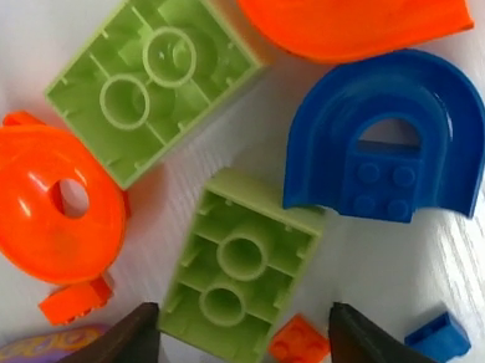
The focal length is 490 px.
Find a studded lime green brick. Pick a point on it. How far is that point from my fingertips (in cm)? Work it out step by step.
Where the fingertips would meet: at (243, 313), depth ≈ 14.9 cm
Studded lime green brick: at (175, 50), depth ≈ 11.4 cm
Forward = object depth − fingertip depth = 11.4 − 14.9 = -3.5 cm
Right of the fingertips ≈ -1.5 cm
Down from the fingertips ≈ -6.7 cm
Total distance = √(forward² + right² + down²) = √((-3.5)² + (-1.5)² + (-6.7)²) = 7.7 cm
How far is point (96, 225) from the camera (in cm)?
14.2
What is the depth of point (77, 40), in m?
0.14
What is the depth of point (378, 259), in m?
0.14
